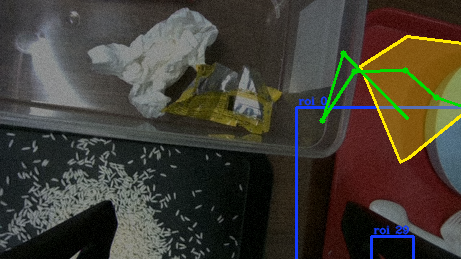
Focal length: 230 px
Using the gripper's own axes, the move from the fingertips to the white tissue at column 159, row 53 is 6 cm to the left, 4 cm up and 13 cm forward.
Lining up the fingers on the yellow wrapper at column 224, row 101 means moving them 0 cm to the left and 1 cm up.
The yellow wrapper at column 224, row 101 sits 19 cm from the camera.
